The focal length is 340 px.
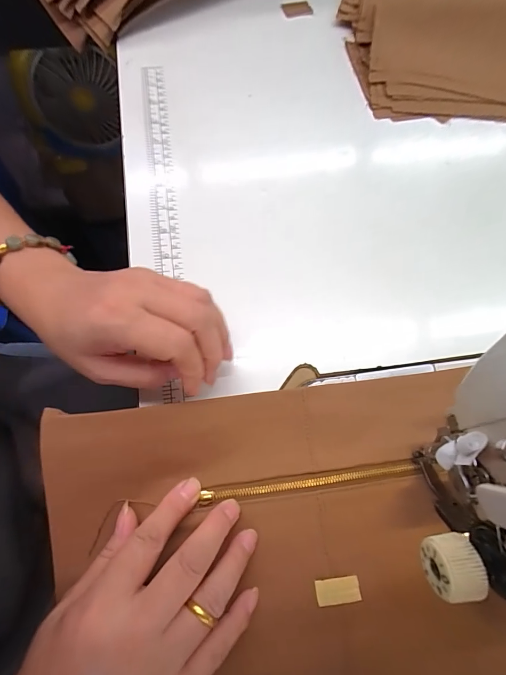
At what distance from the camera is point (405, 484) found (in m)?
0.23

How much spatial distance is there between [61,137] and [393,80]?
0.68 meters

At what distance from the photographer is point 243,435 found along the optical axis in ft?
0.78

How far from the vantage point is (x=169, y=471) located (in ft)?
0.74

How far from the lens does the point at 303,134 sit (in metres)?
0.53

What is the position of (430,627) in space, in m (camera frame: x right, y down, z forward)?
(0.109, 0.180, 0.197)

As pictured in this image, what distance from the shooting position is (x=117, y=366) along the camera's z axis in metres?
0.22

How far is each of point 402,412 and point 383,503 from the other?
0.223 ft

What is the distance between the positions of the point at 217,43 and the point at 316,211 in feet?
0.98

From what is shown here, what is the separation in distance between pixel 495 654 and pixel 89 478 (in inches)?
10.82

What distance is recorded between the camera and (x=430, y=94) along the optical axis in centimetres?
37.0

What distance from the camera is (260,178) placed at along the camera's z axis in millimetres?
586

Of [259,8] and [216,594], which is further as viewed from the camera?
[259,8]

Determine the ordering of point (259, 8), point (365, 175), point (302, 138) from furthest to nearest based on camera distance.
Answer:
1. point (365, 175)
2. point (302, 138)
3. point (259, 8)

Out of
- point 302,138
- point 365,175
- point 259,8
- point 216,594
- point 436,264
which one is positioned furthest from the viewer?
point 436,264

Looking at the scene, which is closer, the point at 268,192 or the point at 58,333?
the point at 58,333

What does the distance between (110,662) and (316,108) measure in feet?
1.95

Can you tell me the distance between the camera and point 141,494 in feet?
0.73

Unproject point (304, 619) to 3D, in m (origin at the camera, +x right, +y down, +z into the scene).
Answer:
(0.032, 0.177, 0.199)

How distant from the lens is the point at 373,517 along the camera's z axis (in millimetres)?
226

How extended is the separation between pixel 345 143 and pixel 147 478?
1.791 feet

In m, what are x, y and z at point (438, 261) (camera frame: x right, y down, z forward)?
(0.357, -0.140, 0.679)

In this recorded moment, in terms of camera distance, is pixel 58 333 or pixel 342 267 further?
pixel 342 267
